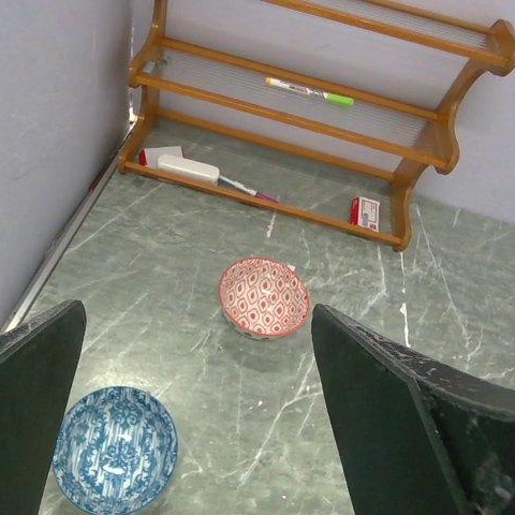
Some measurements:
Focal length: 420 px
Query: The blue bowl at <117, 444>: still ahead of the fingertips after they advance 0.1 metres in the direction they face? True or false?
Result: False
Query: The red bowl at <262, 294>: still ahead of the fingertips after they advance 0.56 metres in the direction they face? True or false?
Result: False
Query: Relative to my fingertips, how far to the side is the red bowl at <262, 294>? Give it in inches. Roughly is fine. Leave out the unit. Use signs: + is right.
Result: 3
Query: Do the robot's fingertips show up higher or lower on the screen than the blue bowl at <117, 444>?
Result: Higher
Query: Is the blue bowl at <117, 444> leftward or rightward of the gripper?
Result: left
